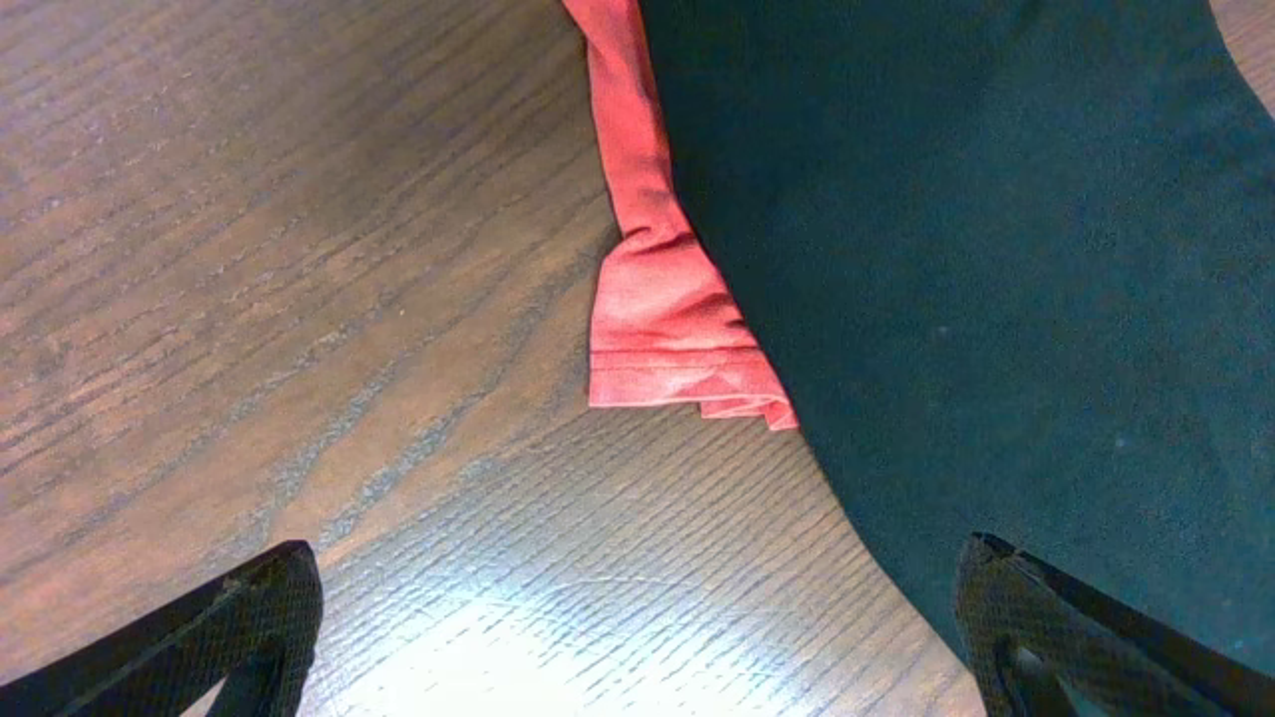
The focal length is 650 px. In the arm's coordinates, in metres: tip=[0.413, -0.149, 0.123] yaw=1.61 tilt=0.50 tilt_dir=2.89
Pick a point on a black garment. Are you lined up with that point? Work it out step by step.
Black garment: pixel (977, 168)
Where the gripper would land: (575, 474)
Gap right in the image ~ 0.147 m
Gap up in the image ~ 0.111 m
Image right, in the arm's axes = (cos(yaw), sin(yaw)) = (cos(1.61), sin(1.61)) = (-0.039, 0.999)
Image up, in the arm's axes = (-sin(yaw), cos(yaw)) = (-0.999, -0.039)
Move = gap right * image right + gap up * image up = 0.147 * (-0.039, 0.999) + 0.111 * (-0.999, -0.039) = (-0.117, 0.143) m
New position = tip + move = (0.413, -0.149) + (-0.117, 0.143) = (0.296, -0.006) m
Length of the move = sqrt((-0.117)**2 + 0.143**2) = 0.185 m
Lined up (within 0.02 m)? 0.185 >= 0.02, so no
